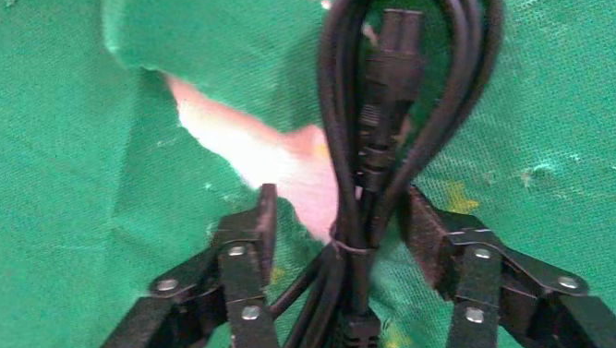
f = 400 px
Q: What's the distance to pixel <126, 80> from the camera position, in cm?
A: About 16.9 centimetres from the camera.
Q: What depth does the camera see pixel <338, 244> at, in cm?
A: The depth is 15.4 centimetres.
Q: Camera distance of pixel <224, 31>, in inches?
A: Somewhere near 6.1 inches.
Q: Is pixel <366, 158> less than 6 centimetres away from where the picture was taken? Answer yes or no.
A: no
